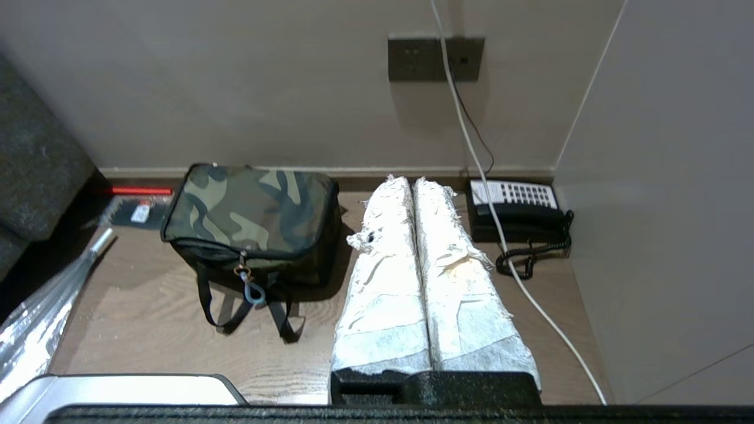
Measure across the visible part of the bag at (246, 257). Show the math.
Physical span ≈ 32.3 cm
Edge pixels: (238, 325), (258, 169)
Span in pixels = √((258 − 238)² + (325 − 169)²) = 157 px
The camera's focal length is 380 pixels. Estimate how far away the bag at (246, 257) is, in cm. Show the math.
Depth = focal length × physical span / span in pixels = 380 × 32.3 / 157 = 78.2 cm
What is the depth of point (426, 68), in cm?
72.5
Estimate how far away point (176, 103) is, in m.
0.82
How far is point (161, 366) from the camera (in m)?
0.73
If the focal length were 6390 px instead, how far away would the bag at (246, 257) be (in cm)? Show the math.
Depth = focal length × physical span / span in pixels = 6390 × 32.3 / 157 = 1314.6 cm
